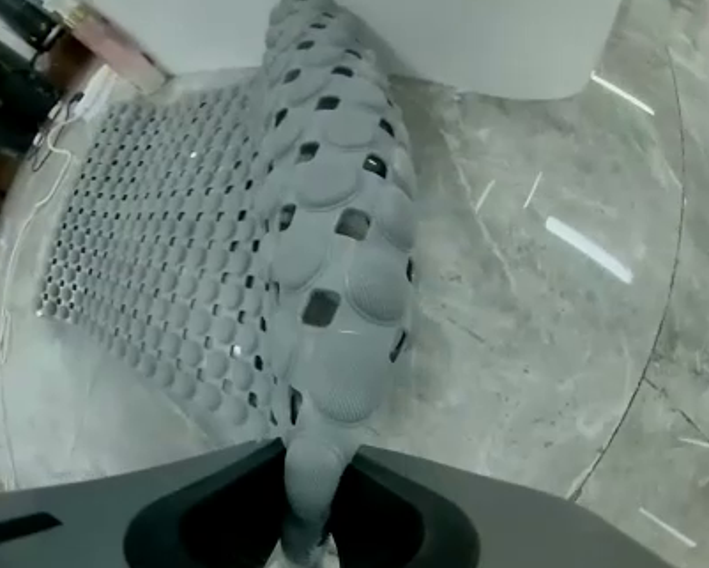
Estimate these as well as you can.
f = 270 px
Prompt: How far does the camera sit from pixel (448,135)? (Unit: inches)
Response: I'd say 7.6 in.

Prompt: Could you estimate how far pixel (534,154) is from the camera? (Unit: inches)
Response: 6.9 in.

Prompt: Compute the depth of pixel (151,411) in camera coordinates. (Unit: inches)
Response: The camera is 7.5 in from pixel (151,411).

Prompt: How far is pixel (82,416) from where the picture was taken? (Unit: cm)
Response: 21.3 cm, roughly.

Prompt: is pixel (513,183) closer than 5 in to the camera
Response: No.

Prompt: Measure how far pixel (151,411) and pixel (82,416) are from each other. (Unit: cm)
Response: Estimated: 16.4 cm.

